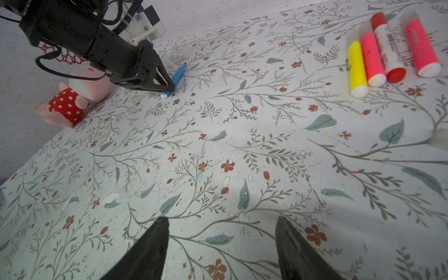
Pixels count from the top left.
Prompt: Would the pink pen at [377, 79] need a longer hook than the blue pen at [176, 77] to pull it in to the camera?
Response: no

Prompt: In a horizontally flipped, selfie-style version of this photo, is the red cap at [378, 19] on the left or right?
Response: left

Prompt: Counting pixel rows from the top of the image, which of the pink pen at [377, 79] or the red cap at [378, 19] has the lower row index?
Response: the red cap

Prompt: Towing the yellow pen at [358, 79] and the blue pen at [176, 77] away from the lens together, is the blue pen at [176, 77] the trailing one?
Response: no

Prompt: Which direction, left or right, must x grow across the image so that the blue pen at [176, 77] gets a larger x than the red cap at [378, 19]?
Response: left

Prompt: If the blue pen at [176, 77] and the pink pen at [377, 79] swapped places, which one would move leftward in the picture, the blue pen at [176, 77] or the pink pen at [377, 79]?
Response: the pink pen

